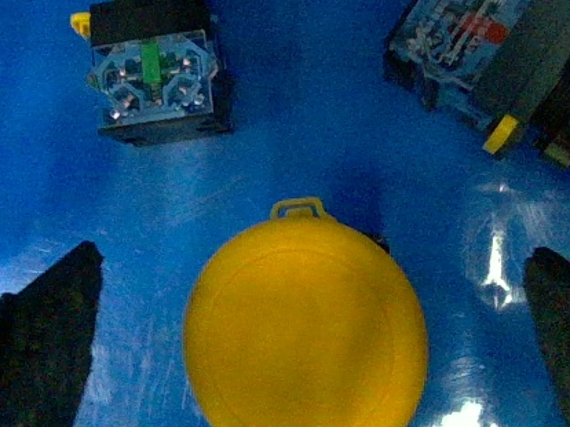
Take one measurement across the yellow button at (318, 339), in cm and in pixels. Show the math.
Physical size ≈ 3.7 cm
Endpoints: (185, 339), (426, 339)
Apparent size = 426 - 185 = 241 px
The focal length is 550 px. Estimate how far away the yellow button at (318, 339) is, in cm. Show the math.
Depth = focal length * physical size / apparent size = 550 * 3.7 / 241 = 8.4 cm
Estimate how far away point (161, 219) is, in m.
0.163
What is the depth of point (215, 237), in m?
0.159
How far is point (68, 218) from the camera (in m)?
0.169
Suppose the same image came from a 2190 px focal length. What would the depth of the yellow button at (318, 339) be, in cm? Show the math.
Depth = focal length * physical size / apparent size = 2190 * 3.7 / 241 = 33.6 cm
